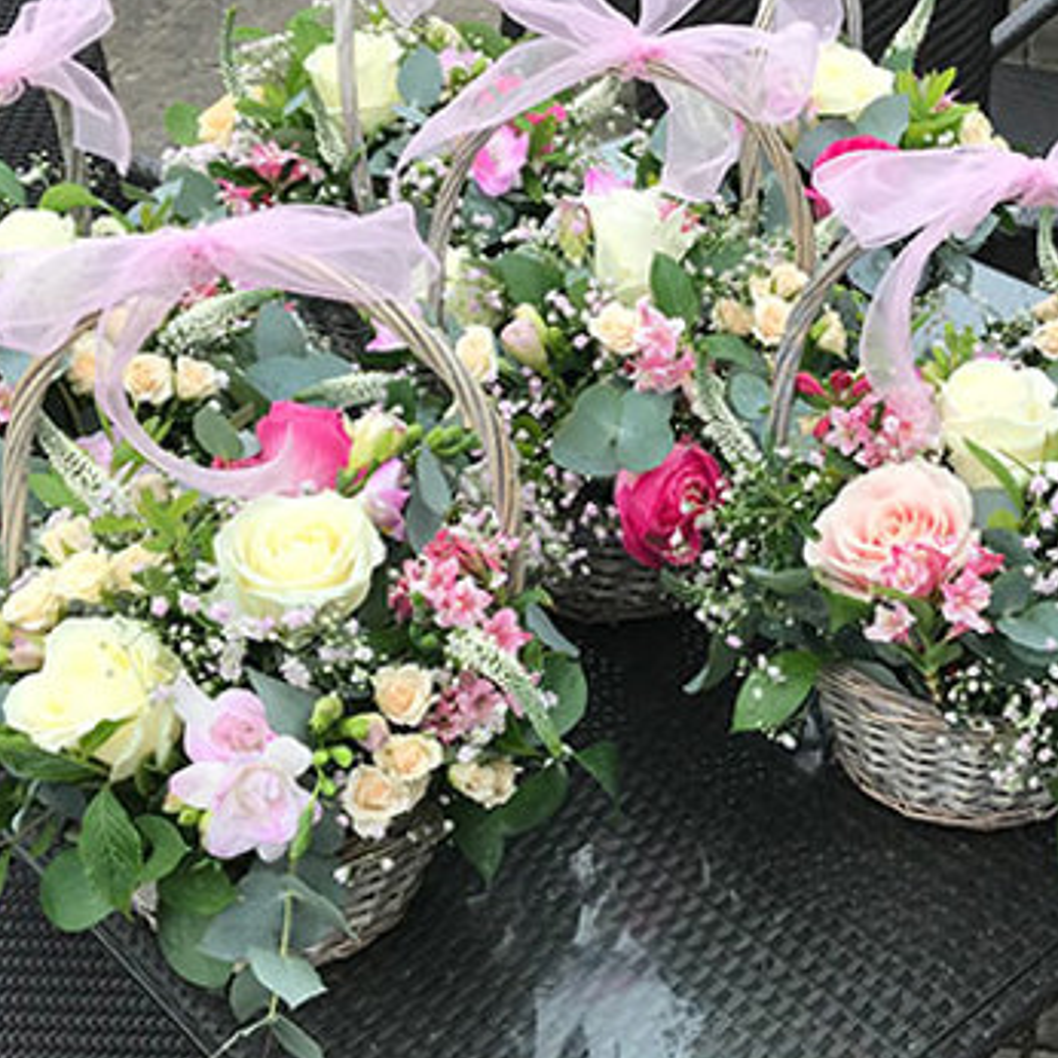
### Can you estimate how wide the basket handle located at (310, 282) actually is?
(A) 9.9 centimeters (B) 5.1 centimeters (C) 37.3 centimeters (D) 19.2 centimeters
(D) 19.2 centimeters

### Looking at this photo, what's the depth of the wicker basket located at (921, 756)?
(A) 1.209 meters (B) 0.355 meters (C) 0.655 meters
(A) 1.209 meters

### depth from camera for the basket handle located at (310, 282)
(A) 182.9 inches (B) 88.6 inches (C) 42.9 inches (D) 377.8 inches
(C) 42.9 inches

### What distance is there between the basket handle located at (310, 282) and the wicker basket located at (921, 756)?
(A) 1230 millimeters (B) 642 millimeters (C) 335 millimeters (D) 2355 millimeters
(C) 335 millimeters

